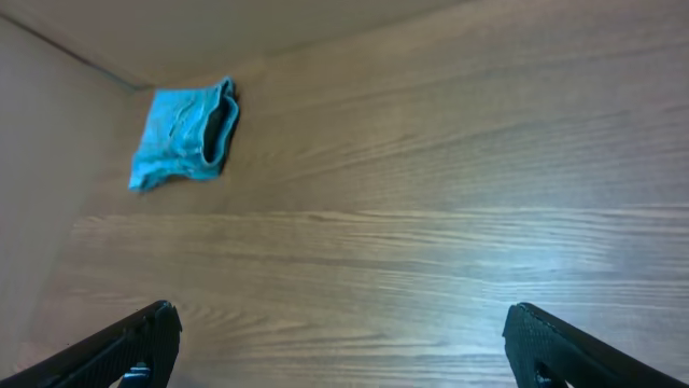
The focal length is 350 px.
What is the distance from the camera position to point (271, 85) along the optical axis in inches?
28.49

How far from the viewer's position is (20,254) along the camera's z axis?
0.78 metres

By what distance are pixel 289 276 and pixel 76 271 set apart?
0.57 m

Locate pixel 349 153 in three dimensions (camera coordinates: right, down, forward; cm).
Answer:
(1.3, -6.3, 56.7)

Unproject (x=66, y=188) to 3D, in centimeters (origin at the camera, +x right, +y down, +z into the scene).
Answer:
(-68.8, -1.1, 86.5)

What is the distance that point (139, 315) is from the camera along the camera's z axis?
0.08m

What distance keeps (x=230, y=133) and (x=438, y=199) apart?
458 mm

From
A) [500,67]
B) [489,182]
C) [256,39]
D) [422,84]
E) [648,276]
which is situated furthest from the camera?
[256,39]

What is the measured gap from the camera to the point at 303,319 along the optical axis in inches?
19.23

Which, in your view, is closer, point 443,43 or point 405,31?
point 443,43

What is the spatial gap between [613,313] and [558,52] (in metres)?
0.34

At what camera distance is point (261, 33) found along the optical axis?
0.72 meters

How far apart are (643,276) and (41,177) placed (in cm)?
113.0

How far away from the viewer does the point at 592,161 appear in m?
0.41

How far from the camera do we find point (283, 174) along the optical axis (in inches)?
24.11

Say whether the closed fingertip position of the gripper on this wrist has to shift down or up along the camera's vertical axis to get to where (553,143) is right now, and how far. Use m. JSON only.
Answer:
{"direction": "up", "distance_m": 0.096}

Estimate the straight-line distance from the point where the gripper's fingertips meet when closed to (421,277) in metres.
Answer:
0.37

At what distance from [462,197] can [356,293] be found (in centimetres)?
18.9

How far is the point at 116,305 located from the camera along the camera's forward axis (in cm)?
67.0

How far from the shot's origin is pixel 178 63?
84.5 cm

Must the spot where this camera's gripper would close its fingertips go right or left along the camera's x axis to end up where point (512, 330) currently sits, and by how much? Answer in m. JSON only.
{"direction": "right", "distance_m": 0.046}

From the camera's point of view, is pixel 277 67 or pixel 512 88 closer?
pixel 512 88

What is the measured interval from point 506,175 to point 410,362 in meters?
0.26

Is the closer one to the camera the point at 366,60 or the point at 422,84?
the point at 422,84

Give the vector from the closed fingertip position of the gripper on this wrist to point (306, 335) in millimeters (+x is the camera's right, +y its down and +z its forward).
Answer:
(-48, 161, 383)

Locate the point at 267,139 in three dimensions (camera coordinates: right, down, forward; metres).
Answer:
(-0.141, -0.101, 0.666)

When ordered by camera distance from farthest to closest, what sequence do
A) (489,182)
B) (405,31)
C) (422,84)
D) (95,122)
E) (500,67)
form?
(95,122)
(405,31)
(422,84)
(500,67)
(489,182)
